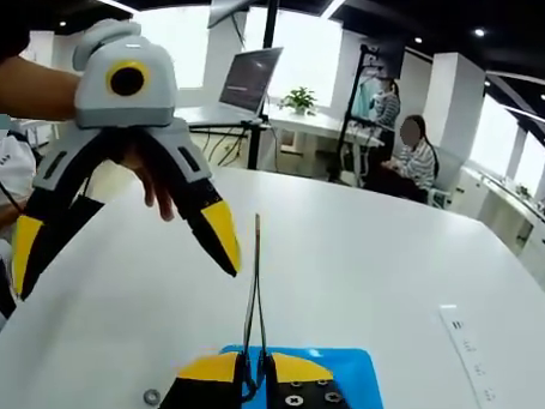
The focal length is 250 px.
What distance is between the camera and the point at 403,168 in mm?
1869

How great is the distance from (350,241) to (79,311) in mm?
423

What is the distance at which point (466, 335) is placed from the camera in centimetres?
25.3

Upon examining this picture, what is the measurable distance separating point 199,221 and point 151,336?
0.14m

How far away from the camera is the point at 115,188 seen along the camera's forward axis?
2044mm

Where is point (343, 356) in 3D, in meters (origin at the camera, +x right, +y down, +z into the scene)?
(0.060, 0.121, 0.173)

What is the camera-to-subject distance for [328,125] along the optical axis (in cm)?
222.6

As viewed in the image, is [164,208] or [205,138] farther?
[205,138]

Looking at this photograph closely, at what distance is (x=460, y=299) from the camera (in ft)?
1.07

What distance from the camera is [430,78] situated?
3.25 m

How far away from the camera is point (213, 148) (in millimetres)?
3308

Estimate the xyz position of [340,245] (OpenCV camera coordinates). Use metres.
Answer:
(0.116, 0.067, 0.414)

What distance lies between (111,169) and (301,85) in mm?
2957

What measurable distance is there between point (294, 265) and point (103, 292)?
0.25 m

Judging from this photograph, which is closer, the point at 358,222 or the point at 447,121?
the point at 358,222

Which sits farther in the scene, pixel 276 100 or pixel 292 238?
pixel 276 100

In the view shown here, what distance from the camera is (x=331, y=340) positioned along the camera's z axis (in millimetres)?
238

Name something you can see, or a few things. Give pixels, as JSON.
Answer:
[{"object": "tweezers", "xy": [256, 295]}]
